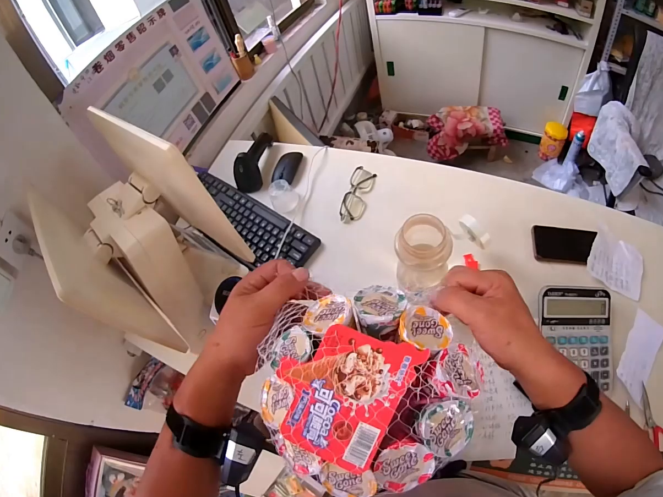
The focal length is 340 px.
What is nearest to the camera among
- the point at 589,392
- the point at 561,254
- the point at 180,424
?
the point at 589,392

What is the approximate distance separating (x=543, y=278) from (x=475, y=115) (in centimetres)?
150.5

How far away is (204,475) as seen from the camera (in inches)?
10.84

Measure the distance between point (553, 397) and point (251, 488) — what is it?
1486 mm

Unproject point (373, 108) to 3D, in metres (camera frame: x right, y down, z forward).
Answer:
(0.277, -0.996, 2.262)

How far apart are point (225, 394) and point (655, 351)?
0.728 m

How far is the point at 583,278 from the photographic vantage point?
0.498m

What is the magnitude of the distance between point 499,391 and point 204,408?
0.442 m

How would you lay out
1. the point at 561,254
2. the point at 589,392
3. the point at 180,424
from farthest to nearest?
the point at 561,254
the point at 180,424
the point at 589,392

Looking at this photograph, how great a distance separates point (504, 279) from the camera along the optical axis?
0.916 ft

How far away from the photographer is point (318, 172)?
30.46 inches

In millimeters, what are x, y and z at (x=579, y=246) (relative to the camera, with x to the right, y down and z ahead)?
(474, -11, 529)

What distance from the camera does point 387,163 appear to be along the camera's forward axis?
2.430 ft

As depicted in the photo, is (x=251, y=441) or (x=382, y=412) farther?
(x=251, y=441)

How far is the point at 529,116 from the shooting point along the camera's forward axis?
1.770m

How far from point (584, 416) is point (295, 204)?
2.139ft

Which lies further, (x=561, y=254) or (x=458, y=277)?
(x=561, y=254)

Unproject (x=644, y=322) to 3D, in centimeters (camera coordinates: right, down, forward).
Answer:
(59.4, 13.3, 43.1)

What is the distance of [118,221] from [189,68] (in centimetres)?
72.8

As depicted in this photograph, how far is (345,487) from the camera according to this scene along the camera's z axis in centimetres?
22.6

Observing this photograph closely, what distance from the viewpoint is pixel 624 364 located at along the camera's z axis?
0.413m

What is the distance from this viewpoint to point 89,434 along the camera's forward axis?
72.7 cm

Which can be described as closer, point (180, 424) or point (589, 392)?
point (589, 392)
